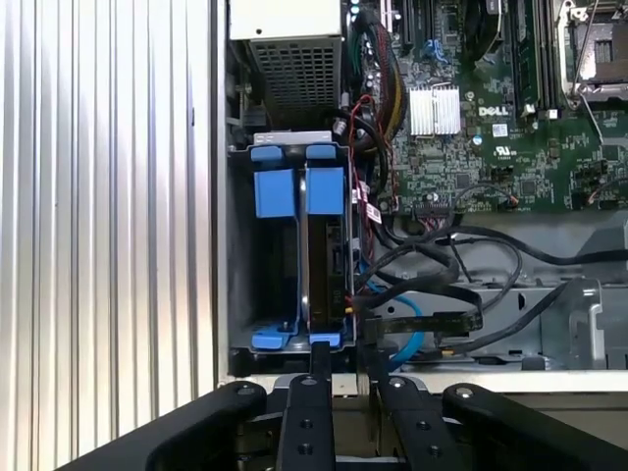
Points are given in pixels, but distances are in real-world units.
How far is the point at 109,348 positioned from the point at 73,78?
0.28 meters

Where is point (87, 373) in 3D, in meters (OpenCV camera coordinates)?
(-0.217, 0.128, 0.370)

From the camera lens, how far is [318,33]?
21.2cm

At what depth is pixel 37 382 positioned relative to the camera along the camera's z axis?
37.1 centimetres

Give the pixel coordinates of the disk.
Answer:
[326, 266]

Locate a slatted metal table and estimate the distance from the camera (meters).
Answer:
(99, 236), 0.379 meters

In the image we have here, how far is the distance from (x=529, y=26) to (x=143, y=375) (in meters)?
0.47

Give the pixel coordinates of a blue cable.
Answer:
(416,341)

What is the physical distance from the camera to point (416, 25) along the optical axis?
0.35 metres

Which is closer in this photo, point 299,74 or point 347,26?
point 299,74

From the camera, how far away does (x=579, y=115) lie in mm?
345

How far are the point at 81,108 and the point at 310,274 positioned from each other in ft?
1.07

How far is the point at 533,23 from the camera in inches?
12.97

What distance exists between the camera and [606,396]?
0.19m

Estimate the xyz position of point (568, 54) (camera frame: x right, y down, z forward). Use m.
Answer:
(0.231, -0.169, 0.347)

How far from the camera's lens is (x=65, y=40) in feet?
1.29

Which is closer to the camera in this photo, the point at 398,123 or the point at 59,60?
the point at 398,123

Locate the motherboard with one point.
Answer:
(491, 129)

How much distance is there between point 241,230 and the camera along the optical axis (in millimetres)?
243

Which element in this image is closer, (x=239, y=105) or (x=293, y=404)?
(x=293, y=404)

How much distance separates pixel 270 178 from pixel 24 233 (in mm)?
312
